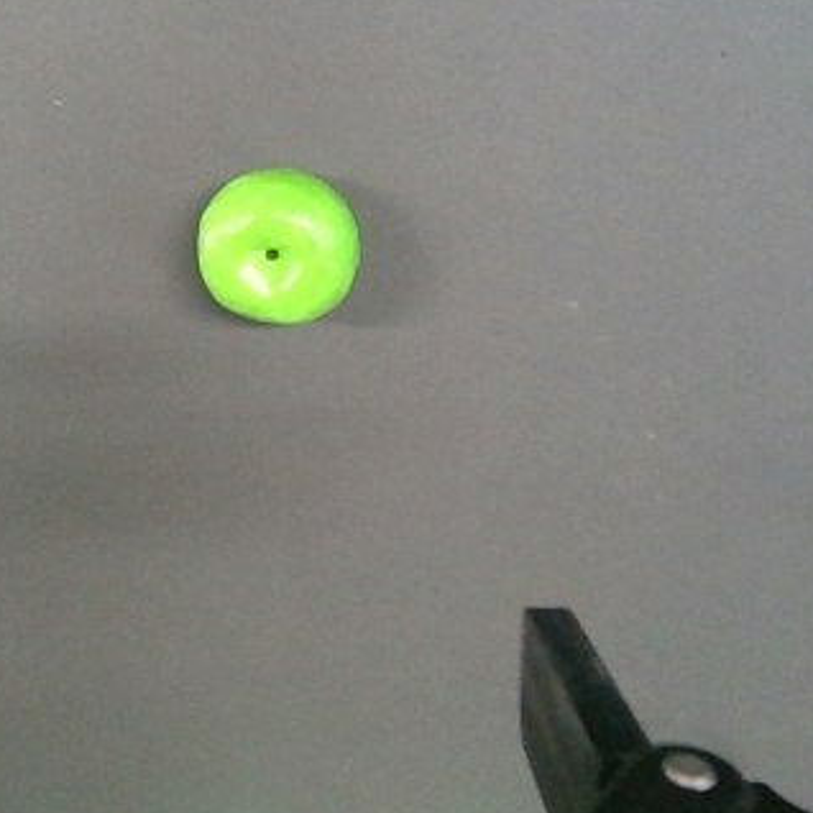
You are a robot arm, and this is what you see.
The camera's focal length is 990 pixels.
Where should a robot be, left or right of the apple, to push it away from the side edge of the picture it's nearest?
left
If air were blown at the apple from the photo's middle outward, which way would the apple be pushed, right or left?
left
